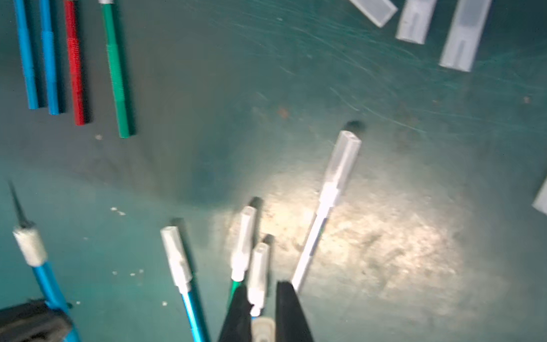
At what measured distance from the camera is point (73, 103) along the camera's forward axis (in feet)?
0.887

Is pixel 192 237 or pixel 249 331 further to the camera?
pixel 192 237

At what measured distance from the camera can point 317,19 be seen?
0.583 feet

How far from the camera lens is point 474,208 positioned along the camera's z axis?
0.585ft

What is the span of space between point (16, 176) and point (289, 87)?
12.04 inches

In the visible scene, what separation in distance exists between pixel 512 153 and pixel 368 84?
7.2 centimetres

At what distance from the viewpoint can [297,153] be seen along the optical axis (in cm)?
20.6

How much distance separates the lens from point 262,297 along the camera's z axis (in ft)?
0.797

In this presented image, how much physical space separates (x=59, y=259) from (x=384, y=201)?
1.033ft

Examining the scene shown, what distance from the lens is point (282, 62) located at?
0.631 feet

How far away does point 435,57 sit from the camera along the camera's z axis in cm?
16.3

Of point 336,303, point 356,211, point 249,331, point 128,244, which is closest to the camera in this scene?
point 249,331

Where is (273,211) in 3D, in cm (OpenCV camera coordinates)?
(-0.1, 2.3, 22.4)

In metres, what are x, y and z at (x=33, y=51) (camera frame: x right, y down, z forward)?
(-0.211, -0.097, 0.272)

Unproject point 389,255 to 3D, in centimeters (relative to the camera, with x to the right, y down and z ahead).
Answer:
(6.5, 4.3, 20.3)

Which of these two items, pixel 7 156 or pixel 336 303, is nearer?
pixel 336 303

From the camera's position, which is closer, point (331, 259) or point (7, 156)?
point (331, 259)

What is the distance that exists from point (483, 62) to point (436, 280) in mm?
109

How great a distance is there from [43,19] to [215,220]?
8.10 inches

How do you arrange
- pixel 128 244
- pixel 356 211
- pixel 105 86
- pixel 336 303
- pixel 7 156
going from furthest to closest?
pixel 7 156
pixel 128 244
pixel 105 86
pixel 336 303
pixel 356 211

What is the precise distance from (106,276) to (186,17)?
0.230m

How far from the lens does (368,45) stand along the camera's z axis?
17.2cm

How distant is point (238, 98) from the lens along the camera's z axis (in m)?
0.210
